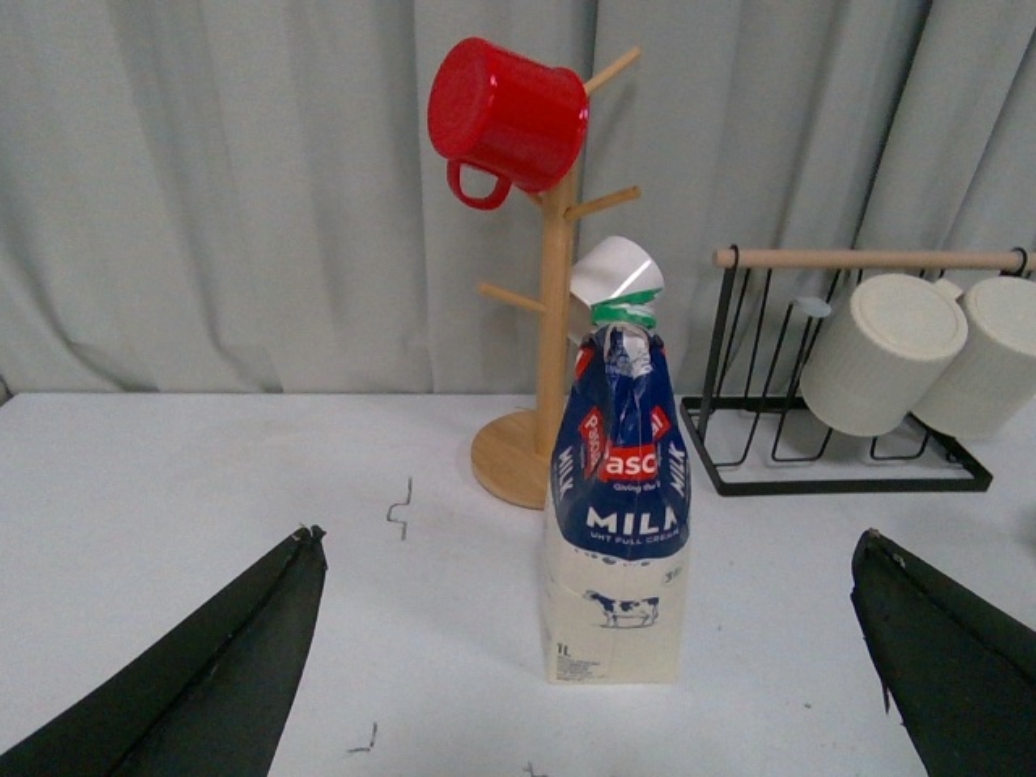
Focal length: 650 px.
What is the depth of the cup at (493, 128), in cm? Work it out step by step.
Physical span ≈ 8.8 cm
Opposite edges: (429, 106), (575, 157)
Span in the image = √((575 - 429)² + (157 - 106)²) = 155 px
Distance = focal length × physical span / span in the image = 650 × 8.8 / 155 = 36.9 cm
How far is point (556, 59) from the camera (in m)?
0.447
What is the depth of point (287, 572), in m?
0.086
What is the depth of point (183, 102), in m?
0.465
